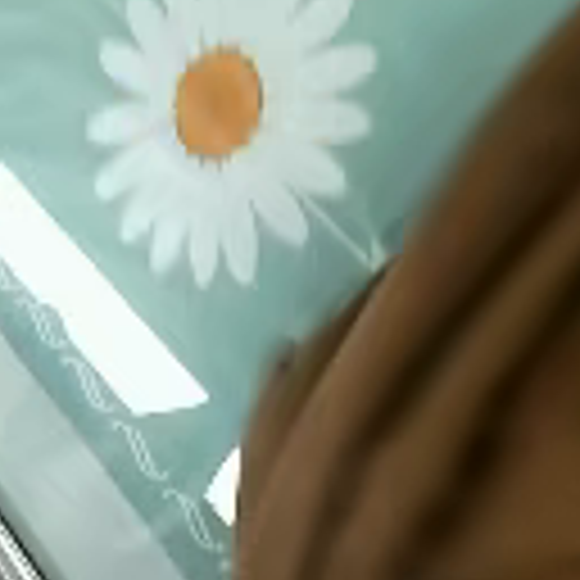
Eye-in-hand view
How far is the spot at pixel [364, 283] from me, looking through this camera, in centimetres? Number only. 33.1
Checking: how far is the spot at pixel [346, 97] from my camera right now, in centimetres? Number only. 33.6
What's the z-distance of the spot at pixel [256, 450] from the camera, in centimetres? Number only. 34.6
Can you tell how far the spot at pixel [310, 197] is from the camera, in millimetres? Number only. 344
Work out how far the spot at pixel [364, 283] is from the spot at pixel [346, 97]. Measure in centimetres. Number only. 5.8
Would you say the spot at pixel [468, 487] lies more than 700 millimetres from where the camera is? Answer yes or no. No.
